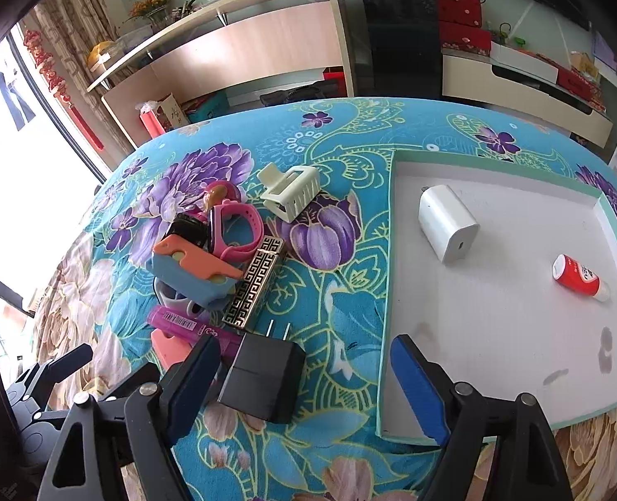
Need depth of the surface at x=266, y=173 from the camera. From where the picture was taken, the surface at x=266, y=173 is about 9.1 inches away.
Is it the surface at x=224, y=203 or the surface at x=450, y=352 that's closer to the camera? Looking at the surface at x=224, y=203 and the surface at x=450, y=352, the camera sits closer to the surface at x=450, y=352.
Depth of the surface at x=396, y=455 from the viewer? Seen from the camera, the surface at x=396, y=455 lies at a depth of 4.3 inches.
